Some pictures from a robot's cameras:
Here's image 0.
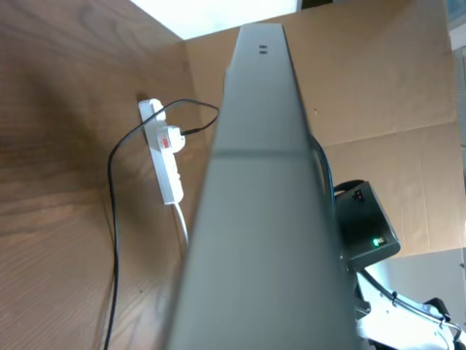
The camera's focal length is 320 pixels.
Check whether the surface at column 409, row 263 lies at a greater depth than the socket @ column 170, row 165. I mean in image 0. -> yes
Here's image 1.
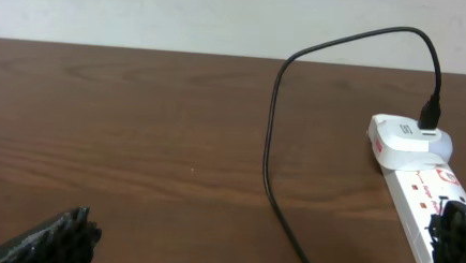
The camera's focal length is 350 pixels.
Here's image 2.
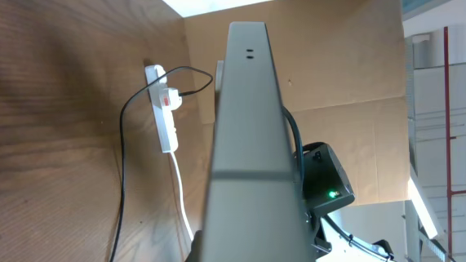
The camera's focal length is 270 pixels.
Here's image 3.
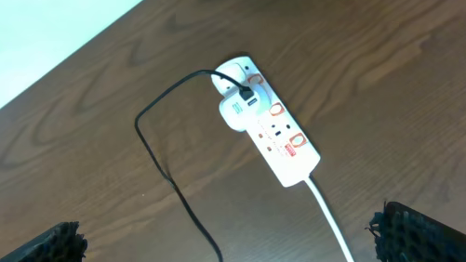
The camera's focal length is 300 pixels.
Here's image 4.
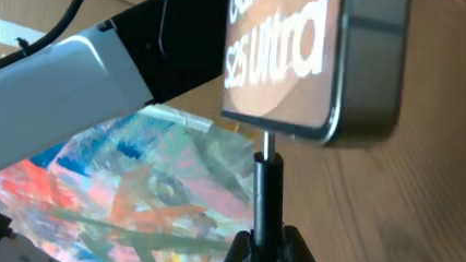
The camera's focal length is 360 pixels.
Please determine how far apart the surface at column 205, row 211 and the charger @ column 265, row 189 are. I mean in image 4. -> Around 1.00 m, point to point.
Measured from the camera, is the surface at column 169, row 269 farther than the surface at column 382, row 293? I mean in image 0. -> yes
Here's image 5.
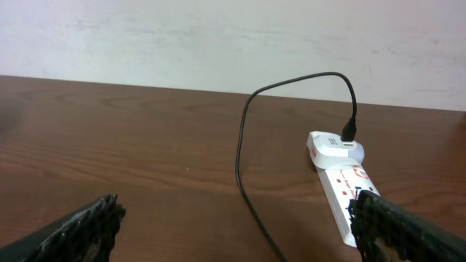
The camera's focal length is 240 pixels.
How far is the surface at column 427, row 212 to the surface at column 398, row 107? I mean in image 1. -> 0.21 m
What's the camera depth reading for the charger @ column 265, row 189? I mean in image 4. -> I'd say 0.09 m.
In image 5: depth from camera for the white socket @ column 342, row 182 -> Somewhere near 0.32 m.
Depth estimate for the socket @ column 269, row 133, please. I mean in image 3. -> 0.43 m or so.
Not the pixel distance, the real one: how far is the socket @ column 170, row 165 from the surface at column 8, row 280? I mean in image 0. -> Estimated: 0.37 m.
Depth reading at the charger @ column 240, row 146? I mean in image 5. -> Looks like 0.41 m.
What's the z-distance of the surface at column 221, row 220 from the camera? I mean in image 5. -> Around 0.28 m.
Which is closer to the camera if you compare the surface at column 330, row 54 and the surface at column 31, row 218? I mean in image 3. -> It's the surface at column 330, row 54.
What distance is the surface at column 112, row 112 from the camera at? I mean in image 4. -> Depth: 0.21 m.
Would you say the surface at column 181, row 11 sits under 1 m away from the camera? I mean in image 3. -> yes
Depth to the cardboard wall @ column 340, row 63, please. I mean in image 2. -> About 0.96 m.
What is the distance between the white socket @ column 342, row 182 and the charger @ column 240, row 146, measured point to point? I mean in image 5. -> ~0.17 m
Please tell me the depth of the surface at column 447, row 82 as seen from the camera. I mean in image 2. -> Maybe 2.97 m.
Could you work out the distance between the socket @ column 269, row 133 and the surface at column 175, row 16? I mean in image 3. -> Best guess: 0.27 m.
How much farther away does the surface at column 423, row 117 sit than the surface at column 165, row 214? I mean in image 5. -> The surface at column 423, row 117 is farther by 0.28 m.
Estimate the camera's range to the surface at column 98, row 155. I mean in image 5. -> Roughly 0.38 m from the viewpoint.
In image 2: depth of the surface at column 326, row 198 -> That's 0.26 m.
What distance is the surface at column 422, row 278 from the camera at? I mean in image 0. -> Its depth is about 3.56 m.
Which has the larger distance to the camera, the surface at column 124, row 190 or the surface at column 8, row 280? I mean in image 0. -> The surface at column 124, row 190 is further.
